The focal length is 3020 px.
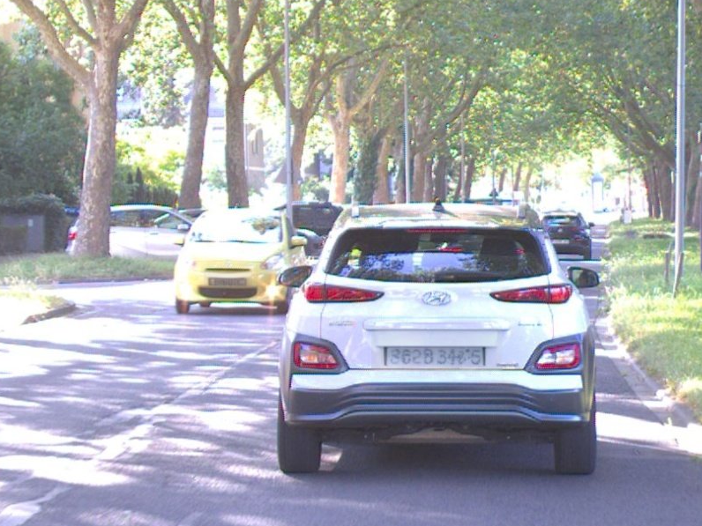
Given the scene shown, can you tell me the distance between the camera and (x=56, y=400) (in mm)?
23711

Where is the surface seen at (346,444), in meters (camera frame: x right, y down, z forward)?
(-0.03, 0.99, 16.60)

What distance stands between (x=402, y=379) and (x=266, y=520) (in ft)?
5.40

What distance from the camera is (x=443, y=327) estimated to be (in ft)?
52.9

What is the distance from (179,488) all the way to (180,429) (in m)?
4.17

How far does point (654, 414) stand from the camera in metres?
22.1

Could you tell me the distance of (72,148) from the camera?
3034 inches

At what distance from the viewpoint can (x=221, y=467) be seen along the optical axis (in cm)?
1776

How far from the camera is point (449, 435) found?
1656 cm

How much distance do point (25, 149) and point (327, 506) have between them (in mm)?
62018

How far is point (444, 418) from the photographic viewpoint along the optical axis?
16.1 metres

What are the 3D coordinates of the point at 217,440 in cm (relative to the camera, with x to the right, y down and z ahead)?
(-87, 115, 1974)

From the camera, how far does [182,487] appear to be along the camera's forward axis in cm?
1646

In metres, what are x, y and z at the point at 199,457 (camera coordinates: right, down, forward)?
(-0.92, 1.17, 18.39)

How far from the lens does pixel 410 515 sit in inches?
591
